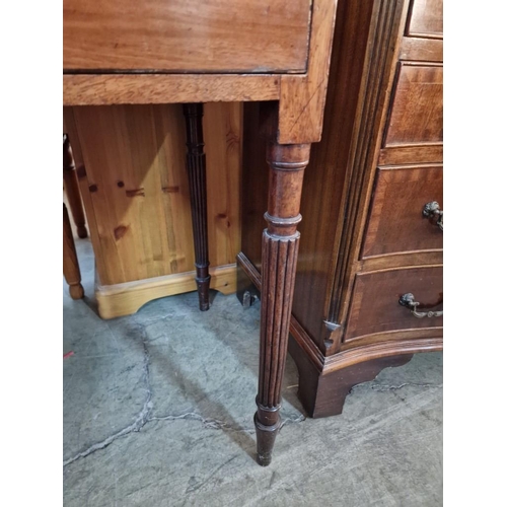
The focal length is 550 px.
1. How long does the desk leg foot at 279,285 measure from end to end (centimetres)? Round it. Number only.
47
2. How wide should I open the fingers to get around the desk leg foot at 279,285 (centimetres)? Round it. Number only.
4
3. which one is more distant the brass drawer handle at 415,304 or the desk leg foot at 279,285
brass drawer handle
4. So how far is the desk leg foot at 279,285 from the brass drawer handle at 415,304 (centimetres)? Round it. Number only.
31
